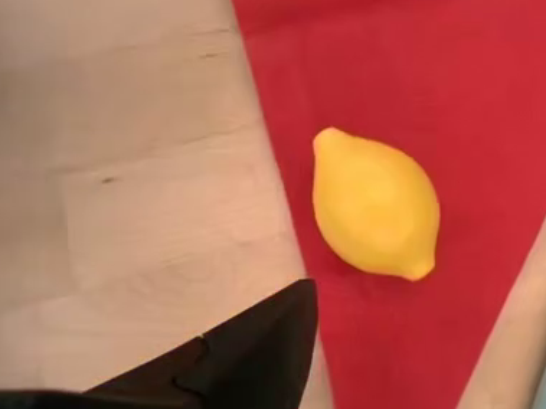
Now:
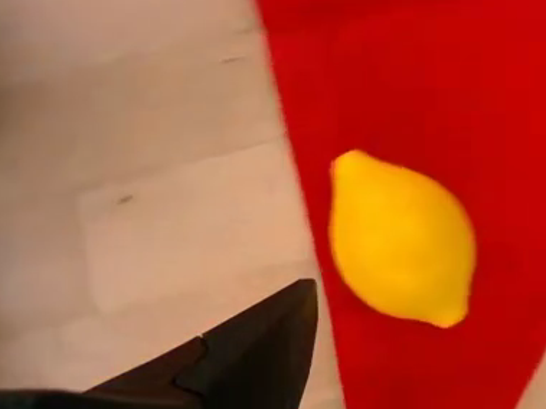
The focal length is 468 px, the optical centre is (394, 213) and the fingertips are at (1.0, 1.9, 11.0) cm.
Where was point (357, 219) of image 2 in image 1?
[336, 187]
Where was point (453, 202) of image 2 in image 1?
[419, 171]
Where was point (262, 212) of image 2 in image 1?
[242, 189]
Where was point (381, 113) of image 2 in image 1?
[349, 100]
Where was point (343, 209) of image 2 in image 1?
[322, 178]
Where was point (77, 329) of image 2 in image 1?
[55, 304]
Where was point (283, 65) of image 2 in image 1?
[259, 58]
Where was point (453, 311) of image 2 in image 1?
[421, 266]
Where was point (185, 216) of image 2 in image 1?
[166, 195]
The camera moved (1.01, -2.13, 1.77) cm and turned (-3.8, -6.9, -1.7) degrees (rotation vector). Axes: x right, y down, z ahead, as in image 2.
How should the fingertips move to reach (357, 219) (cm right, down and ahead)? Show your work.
Same point in image 1: (336, 187)
Lens distortion: small
Without the rotation = (336, 187) rotated by (3.8, 6.9, 1.7) degrees = (394, 155)
Disparity in y = 155 − 219 = -64 px
Pixels from centre = 155 − 213 = -58 px
Depth = (focal length × move down − pixels from centre × move ahead) ÷ disparity = (468 × (-2.13) − (-58) × 1.77) ÷ (-64) = (-996.84 − (-102.66)) ÷ (-64) = -894.18 ÷ (-64) = 14.0 cm
Right of the camera = (x − centre x) × depth ÷ focal length = (357 − 394) × 14.0 ÷ 468 = -1.1 cm
Down from the camera = (y − centre y) × depth ÷ focal length = (219 − 213) × 14.0 ÷ 468 = 0.2 cm
Offset = (right, down, depth) − fingertips = (-1.1, 0.2, 14.0) − (1.0, 1.9, 11.0) = (-2.1, -1.7, 3.0) cm
Would closing now pinch that exact spot? no
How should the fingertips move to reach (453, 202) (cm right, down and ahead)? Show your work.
Same point in image 1: (419, 171)
Lens distortion: small
Without the rotation = (419, 171) rotated by (3.8, 6.9, 1.7) degrees = (478, 140)
Disparity in y = 140 − 202 = -62 px
Pixels from centre = 140 − 213 = -73 px
Depth = (focal length × move down − pixels from centre × move ahead) ÷ disparity = (468 × (-2.13) − (-73) × 1.77) ÷ (-62) = (-996.84 − (-129.21)) ÷ (-62) = -867.63 ÷ (-62) = 14.0 cm
Right of the camera = (x − centre x) × depth ÷ focal length = (453 − 394) × 14.0 ÷ 468 = 1.8 cm
Down from the camera = (y − centre y) × depth ÷ focal length = (202 − 213) × 14.0 ÷ 468 = -0.3 cm
Offset = (right, down, depth) − fingertips = (1.8, -0.3, 14.0) − (1.0, 1.9, 11.0) = (0.8, -2.2, 3.0) cm
Would closing now pinch that exact spot? no
